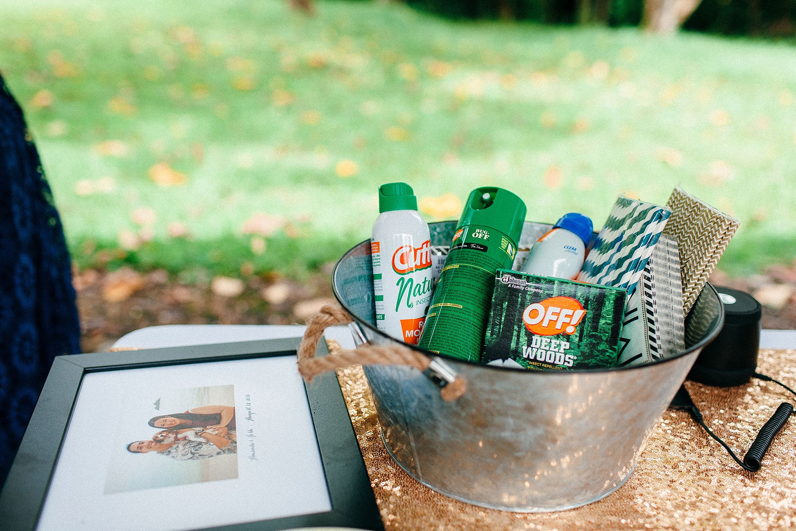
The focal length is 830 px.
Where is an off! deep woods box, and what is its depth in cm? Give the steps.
Location: (553, 321)
Endpoints: (489, 318), (620, 326)
Size in pixels = sqrt((620 - 489)^2 + (326 - 318)^2) = 131 px
Physical size: about 11.0 cm
Distance from the camera = focal length * physical size / size in pixels = 830 * 11.0 / 131 = 69.7 cm
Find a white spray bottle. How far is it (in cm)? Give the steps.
Location: (400, 263)
Endpoints: (397, 182), (405, 341)
Size in pixels = sqrt((405 - 397)^2 + (341 - 182)^2) = 159 px
Physical size: about 15.0 cm
Distance from the camera = focal length * physical size / size in pixels = 830 * 15.0 / 159 = 78.3 cm
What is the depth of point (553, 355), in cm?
69.4
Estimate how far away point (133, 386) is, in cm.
80.5
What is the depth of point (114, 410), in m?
0.77
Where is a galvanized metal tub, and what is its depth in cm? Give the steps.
Location: (516, 409)
Endpoints: (373, 390), (650, 428)
Size in pixels = sqrt((650 - 373)^2 + (428 - 390)^2) = 280 px
Physical size: about 21.6 cm
Distance from the camera = focal length * physical size / size in pixels = 830 * 21.6 / 280 = 64.0 cm
